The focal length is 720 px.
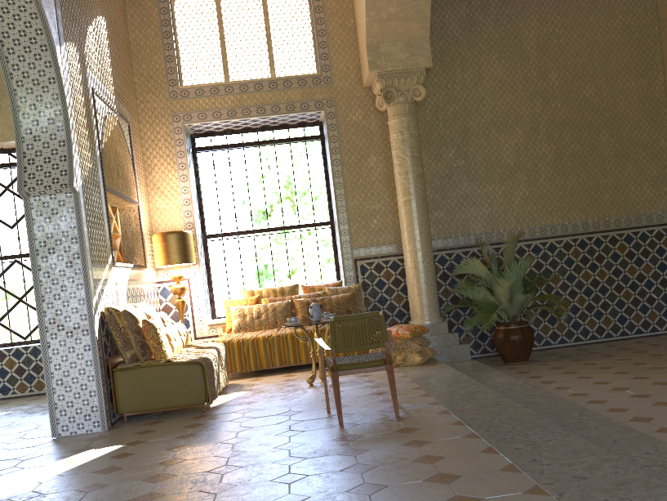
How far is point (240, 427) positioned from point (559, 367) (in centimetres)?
631

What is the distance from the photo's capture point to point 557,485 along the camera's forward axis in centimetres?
505

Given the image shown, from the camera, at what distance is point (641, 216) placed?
15.0m

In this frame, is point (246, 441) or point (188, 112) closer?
point (246, 441)

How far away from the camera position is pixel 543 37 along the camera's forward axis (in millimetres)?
15007

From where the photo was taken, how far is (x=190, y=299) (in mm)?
14363

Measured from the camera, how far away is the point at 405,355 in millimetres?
12132

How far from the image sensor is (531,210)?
1485cm

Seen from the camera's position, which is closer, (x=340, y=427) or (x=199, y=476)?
(x=199, y=476)

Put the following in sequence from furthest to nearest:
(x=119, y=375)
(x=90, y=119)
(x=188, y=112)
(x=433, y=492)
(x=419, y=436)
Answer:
(x=188, y=112), (x=90, y=119), (x=119, y=375), (x=419, y=436), (x=433, y=492)

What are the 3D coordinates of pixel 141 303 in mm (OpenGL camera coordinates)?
(-3100, -861, -11722)

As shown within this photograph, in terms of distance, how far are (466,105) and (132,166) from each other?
264 inches

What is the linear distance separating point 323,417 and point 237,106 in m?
7.95

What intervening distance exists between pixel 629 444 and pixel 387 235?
8555 mm

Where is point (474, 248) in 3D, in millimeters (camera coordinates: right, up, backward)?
(2889, 31, -14743)

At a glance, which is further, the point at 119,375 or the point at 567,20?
the point at 567,20

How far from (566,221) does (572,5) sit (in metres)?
4.45

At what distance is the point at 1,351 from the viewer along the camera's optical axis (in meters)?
14.1

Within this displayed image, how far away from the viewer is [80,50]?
10.6 metres

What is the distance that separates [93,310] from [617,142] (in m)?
11.1

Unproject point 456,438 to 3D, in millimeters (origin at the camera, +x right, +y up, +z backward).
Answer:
(1163, -1772, -6729)

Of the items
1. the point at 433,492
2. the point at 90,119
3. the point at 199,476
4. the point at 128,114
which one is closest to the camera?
the point at 433,492

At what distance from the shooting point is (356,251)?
14595mm
